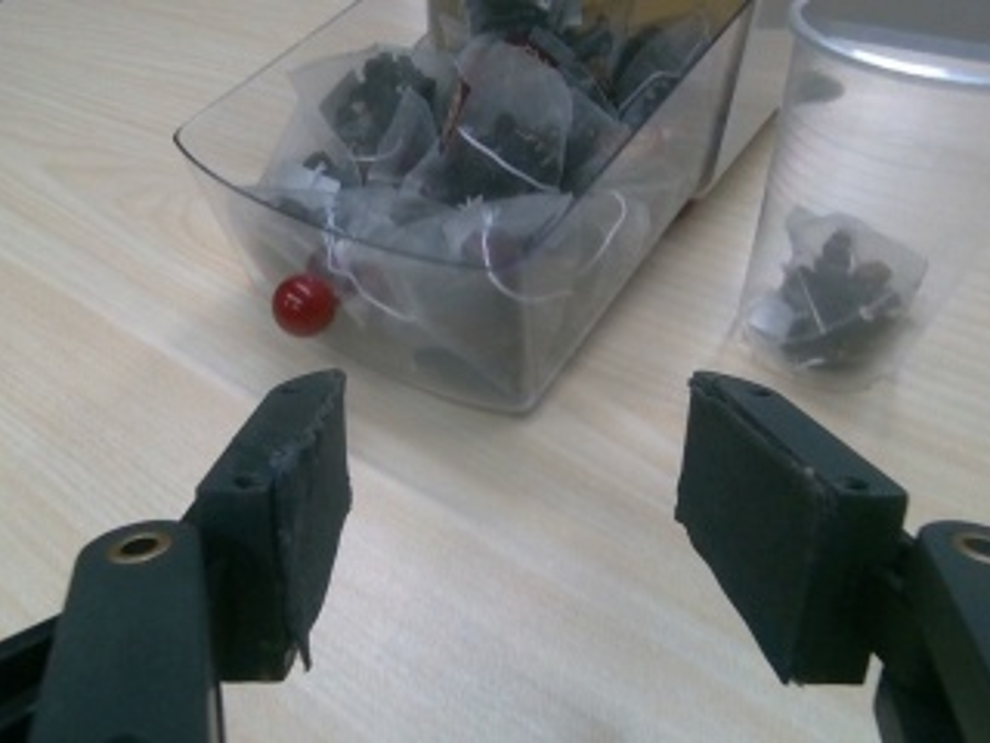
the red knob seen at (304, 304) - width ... 1.8 centimetres
